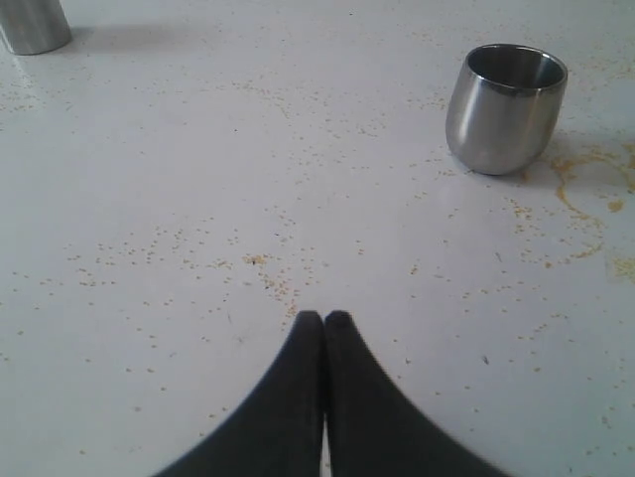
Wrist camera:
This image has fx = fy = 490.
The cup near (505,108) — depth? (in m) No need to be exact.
0.32 m
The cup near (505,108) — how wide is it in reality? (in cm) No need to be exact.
7 cm
